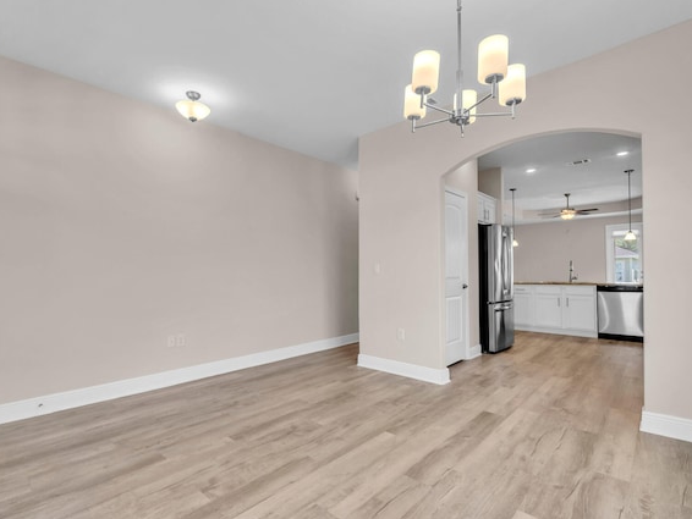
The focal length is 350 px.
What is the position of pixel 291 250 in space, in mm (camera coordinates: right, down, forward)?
(-783, -118, 5010)

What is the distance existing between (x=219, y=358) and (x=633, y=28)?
15.7 feet

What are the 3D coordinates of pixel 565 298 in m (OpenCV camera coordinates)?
(4.04, 0.73, 6.56)

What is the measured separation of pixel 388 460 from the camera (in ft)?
7.03

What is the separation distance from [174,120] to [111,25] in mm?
1356

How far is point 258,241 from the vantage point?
15.1ft

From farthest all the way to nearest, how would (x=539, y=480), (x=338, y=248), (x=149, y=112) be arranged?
1. (x=338, y=248)
2. (x=149, y=112)
3. (x=539, y=480)

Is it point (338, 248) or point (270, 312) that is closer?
point (270, 312)

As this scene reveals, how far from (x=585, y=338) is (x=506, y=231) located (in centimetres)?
262

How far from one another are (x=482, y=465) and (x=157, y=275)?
11.0ft

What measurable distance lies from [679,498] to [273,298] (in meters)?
4.04

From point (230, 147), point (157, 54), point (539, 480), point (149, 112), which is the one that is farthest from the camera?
point (230, 147)

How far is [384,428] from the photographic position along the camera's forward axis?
2606 millimetres

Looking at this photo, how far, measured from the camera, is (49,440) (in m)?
2.40

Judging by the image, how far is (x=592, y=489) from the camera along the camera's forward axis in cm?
187

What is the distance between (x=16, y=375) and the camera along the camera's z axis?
2.75 m

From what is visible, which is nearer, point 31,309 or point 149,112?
point 31,309

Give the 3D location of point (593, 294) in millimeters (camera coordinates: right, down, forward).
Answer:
(4376, 635, 6313)

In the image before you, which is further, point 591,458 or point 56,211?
point 56,211

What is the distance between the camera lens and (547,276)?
32.0ft

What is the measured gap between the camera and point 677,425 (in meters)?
2.45

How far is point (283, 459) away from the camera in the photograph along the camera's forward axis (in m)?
2.16

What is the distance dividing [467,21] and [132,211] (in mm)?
3347
